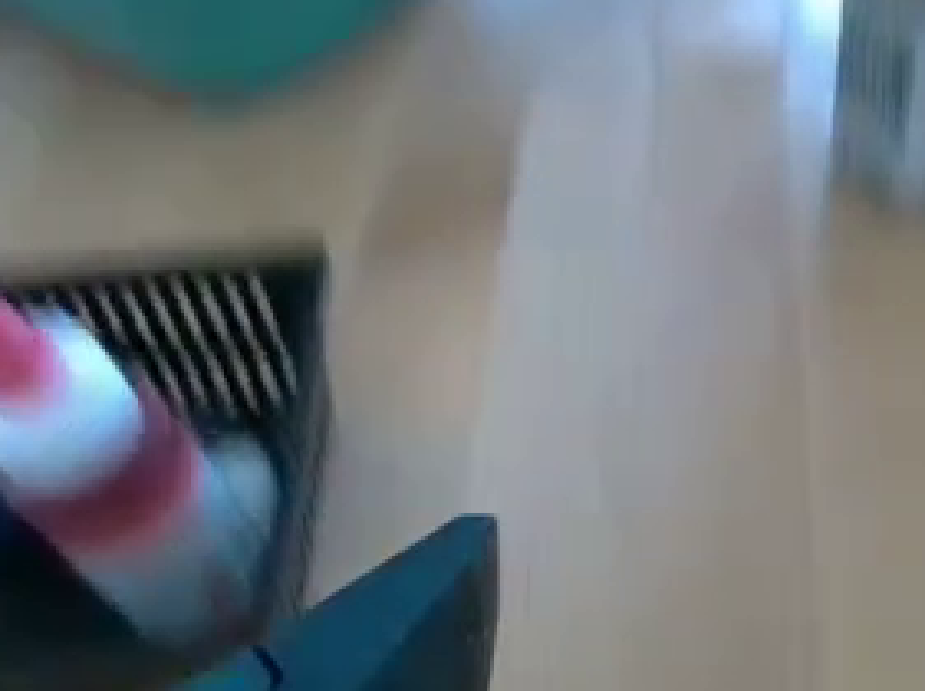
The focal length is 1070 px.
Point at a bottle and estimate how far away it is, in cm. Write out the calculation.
Pixel: (156, 511)
Edges: (36, 527), (133, 382)
Apparent size = √((133 - 36)² + (527 - 382)²) = 174 px
Actual size ≈ 3.3 cm
Depth = focal length · actual size / apparent size = 1070 · 3.3 / 174 = 20.3 cm
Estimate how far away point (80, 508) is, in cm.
20.3
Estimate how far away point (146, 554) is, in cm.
21.9
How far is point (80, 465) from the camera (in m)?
0.197
